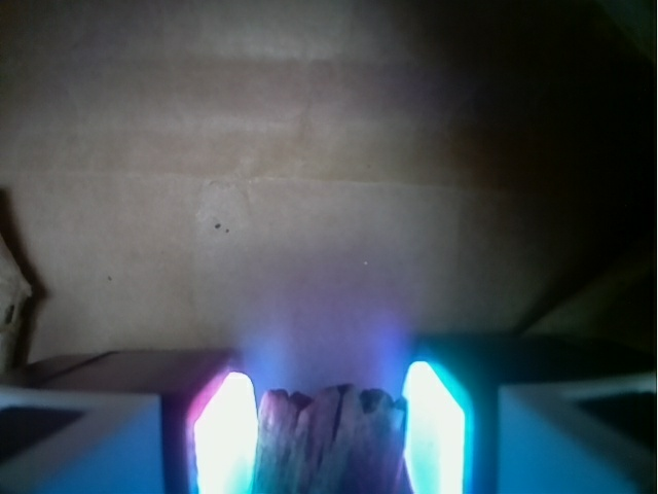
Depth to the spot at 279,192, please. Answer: 94 mm.
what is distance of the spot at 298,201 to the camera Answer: 94 mm.
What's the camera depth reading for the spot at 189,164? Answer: 96 mm.
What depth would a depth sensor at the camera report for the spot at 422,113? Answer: 91 mm.
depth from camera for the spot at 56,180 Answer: 92 mm.
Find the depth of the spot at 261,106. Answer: 93 mm.
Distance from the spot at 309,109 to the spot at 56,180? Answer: 75 mm.
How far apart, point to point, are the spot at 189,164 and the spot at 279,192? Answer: 27 mm.
